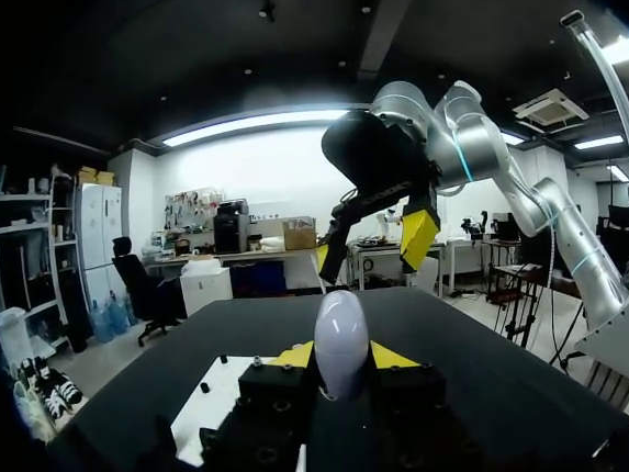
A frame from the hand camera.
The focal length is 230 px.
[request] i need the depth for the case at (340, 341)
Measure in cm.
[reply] That's 8.9 cm.
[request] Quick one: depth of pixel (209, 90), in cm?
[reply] Its depth is about 264.7 cm.
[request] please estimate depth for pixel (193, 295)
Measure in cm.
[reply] The depth is 200.4 cm.
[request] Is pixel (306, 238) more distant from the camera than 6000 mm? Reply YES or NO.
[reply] NO
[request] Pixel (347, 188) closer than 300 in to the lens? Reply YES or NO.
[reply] YES
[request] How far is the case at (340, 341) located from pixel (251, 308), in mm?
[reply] Estimated: 572 mm.
